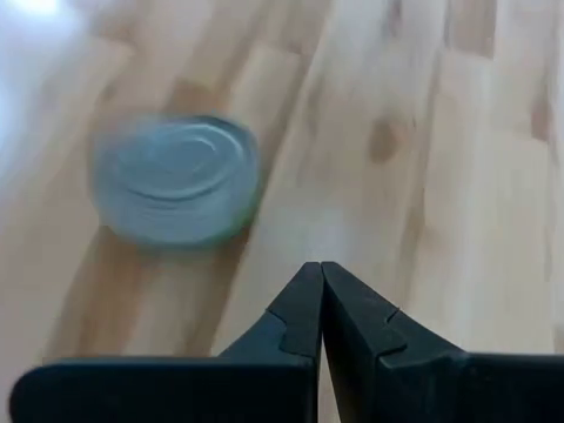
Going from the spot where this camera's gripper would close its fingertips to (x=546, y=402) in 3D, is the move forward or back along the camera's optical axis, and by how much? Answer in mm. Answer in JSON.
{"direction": "back", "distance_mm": 74}

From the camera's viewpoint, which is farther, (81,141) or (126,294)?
(81,141)

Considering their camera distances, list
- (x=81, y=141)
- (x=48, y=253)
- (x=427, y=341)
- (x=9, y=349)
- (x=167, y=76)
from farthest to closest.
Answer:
(x=167, y=76), (x=81, y=141), (x=48, y=253), (x=9, y=349), (x=427, y=341)

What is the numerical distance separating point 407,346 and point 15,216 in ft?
0.809

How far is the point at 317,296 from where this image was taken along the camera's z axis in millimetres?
81

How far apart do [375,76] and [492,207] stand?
0.123 m

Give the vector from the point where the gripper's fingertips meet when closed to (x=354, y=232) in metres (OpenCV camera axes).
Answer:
(0.032, -0.008, 0.121)

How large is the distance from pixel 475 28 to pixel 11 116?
13.70 inches

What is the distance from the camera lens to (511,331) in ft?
0.686

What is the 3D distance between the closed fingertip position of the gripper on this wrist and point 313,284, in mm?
23

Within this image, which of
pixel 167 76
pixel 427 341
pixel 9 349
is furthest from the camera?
pixel 167 76

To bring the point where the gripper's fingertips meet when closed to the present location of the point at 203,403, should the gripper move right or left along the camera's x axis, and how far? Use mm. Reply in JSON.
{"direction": "left", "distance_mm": 20}

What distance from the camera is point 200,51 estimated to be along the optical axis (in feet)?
0.926

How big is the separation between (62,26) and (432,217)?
30.1 cm

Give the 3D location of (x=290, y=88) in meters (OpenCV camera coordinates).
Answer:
(0.006, -0.087, 0.271)

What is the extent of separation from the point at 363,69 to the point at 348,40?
0.099 ft

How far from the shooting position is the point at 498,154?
0.254 metres

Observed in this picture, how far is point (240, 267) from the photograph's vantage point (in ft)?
0.722

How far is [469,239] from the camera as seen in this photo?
0.230m

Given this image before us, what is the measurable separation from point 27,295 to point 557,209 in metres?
0.323

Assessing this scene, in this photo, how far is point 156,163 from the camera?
0.225 metres

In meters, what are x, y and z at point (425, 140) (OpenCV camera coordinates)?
(0.098, -0.048, 0.257)

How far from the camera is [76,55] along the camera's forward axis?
27.7cm

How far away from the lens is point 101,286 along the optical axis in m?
0.214

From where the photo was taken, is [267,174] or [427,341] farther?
[267,174]

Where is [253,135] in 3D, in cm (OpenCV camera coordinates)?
(-1.9, -5.0, 25.4)

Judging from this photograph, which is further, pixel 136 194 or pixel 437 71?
pixel 437 71
